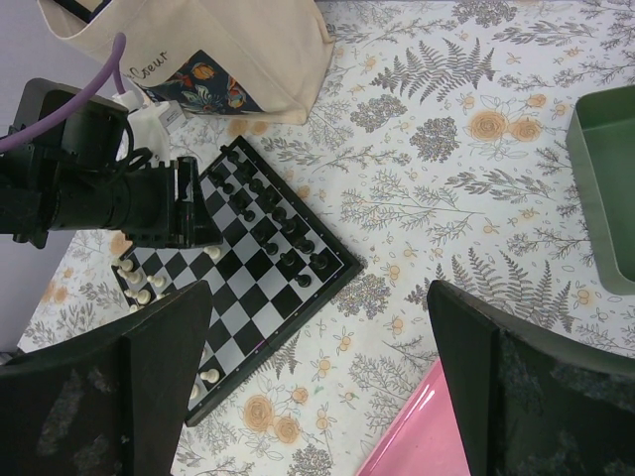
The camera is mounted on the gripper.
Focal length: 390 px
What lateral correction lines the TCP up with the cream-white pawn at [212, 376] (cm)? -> 12.7 to the left
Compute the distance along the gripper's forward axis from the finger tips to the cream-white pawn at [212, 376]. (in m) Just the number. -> 0.094
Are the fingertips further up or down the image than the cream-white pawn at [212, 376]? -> up
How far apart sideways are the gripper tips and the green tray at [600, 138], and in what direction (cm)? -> 29.0 to the right
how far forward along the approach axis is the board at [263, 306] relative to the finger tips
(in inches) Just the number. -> 6.3
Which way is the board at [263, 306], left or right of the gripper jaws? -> left
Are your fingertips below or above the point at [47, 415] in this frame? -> above
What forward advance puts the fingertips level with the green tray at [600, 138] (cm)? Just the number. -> 25.3
